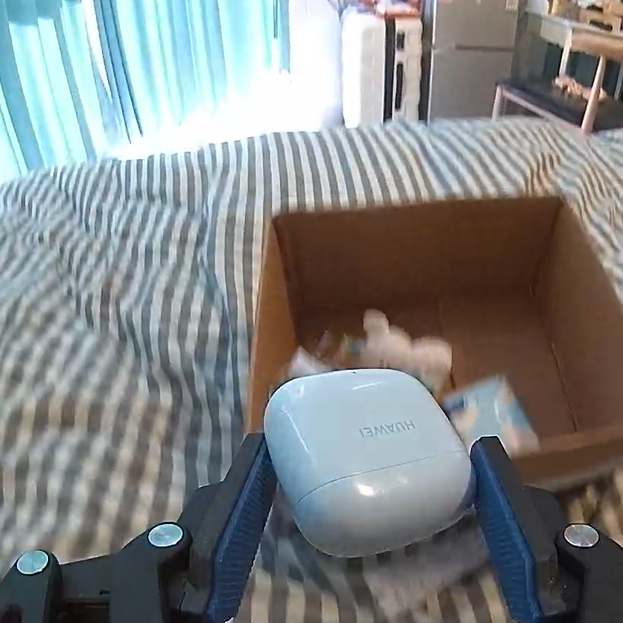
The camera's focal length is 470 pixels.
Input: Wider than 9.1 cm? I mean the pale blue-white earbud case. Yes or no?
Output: No.
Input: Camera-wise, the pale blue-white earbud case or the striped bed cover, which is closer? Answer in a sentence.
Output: The pale blue-white earbud case is closer to the camera.
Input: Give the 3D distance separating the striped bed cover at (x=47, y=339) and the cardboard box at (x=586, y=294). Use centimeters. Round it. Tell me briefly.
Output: roughly 40 cm
